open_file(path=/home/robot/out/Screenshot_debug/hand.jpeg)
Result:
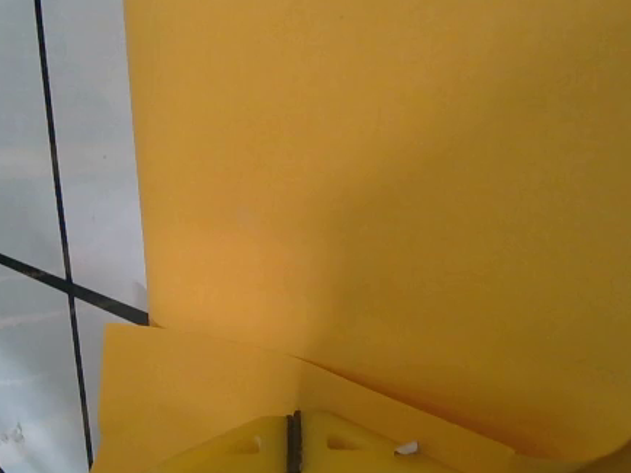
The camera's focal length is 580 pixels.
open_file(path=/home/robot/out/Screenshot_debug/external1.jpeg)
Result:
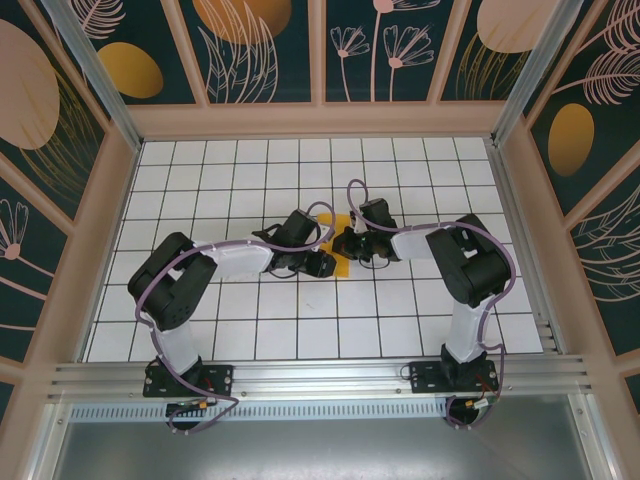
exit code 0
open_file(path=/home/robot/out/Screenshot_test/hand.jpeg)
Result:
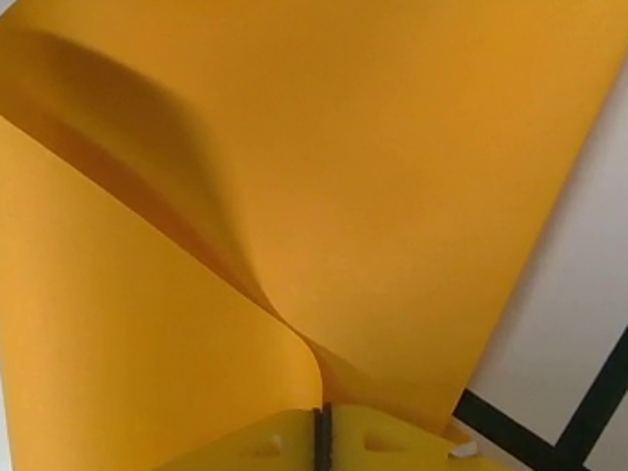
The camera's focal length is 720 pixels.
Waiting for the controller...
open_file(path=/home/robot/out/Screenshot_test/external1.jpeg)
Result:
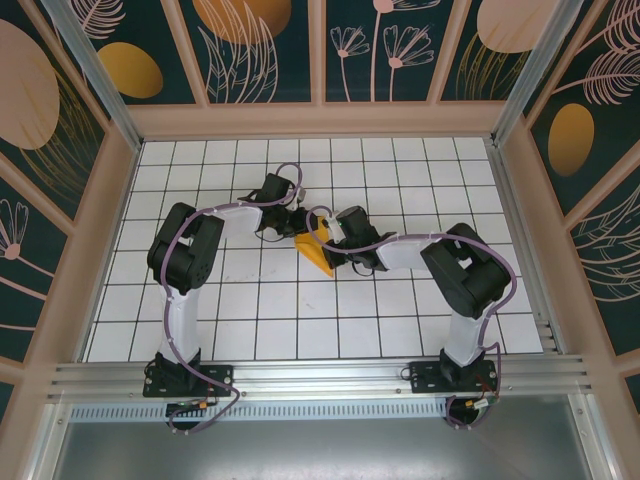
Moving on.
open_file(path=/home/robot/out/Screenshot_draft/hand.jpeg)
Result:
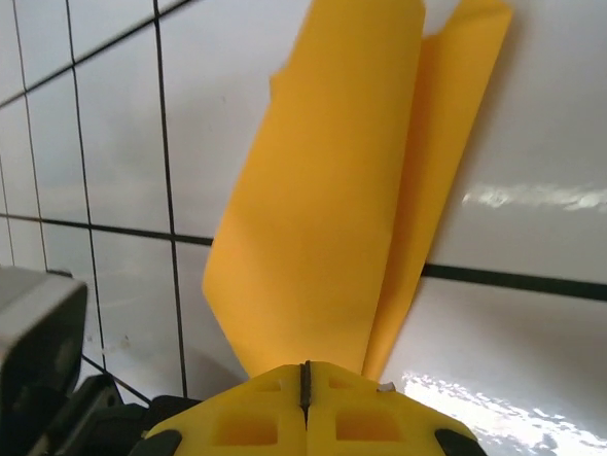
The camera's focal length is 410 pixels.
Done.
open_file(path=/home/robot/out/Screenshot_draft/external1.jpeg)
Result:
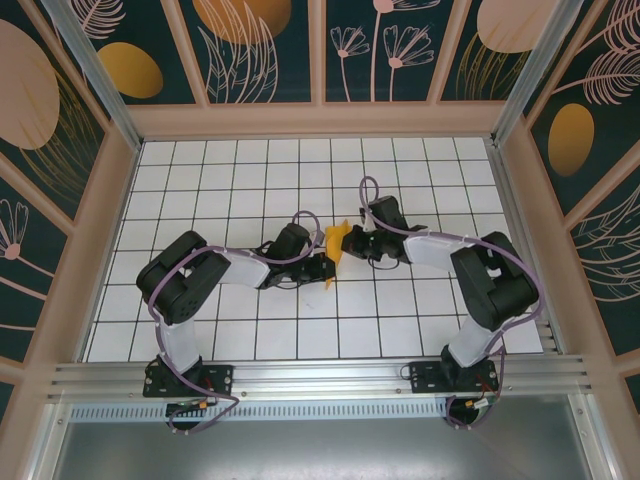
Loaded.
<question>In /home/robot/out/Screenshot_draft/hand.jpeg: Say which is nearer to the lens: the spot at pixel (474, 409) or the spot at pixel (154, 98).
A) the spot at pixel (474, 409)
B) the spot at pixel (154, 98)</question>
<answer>A) the spot at pixel (474, 409)</answer>
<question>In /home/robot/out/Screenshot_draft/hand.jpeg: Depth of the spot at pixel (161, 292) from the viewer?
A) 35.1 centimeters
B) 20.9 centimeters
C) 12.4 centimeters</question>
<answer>B) 20.9 centimeters</answer>
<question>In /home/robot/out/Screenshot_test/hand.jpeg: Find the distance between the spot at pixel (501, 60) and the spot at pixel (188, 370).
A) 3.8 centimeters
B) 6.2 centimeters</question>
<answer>B) 6.2 centimeters</answer>
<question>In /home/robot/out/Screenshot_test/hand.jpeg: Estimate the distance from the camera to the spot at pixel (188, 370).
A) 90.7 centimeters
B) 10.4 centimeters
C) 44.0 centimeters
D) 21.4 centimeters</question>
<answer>B) 10.4 centimeters</answer>
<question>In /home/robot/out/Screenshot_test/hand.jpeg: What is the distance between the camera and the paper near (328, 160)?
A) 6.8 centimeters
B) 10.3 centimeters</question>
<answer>B) 10.3 centimeters</answer>
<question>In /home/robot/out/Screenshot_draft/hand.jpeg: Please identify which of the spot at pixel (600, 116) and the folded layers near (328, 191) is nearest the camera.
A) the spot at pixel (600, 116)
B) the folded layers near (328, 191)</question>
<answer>A) the spot at pixel (600, 116)</answer>
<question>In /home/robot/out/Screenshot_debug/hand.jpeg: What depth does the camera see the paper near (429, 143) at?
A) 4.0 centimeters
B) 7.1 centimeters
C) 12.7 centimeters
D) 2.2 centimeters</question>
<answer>B) 7.1 centimeters</answer>
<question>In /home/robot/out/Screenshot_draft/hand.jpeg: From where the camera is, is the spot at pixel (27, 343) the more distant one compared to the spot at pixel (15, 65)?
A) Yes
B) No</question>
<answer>B) No</answer>
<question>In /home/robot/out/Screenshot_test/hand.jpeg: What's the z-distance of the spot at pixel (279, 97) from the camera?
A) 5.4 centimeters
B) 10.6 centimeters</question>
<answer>B) 10.6 centimeters</answer>
